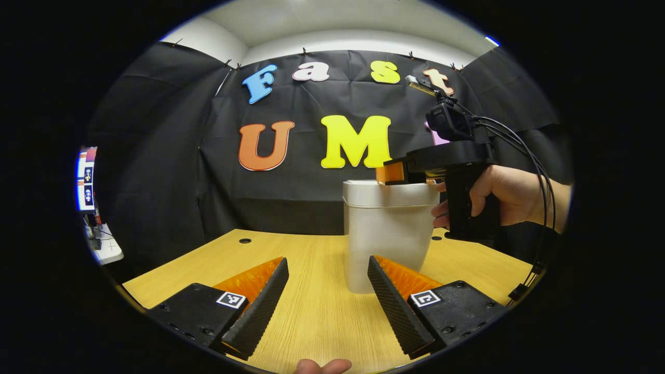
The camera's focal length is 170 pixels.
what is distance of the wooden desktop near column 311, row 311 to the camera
Approximately 240 millimetres.

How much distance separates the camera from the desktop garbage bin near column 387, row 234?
Approximately 282 millimetres.

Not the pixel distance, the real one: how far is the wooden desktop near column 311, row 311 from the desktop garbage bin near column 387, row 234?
Approximately 229 millimetres.

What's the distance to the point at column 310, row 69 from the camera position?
Approximately 747 millimetres.

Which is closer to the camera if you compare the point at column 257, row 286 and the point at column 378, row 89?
The point at column 257, row 286.

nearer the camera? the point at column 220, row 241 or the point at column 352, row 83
The point at column 220, row 241.

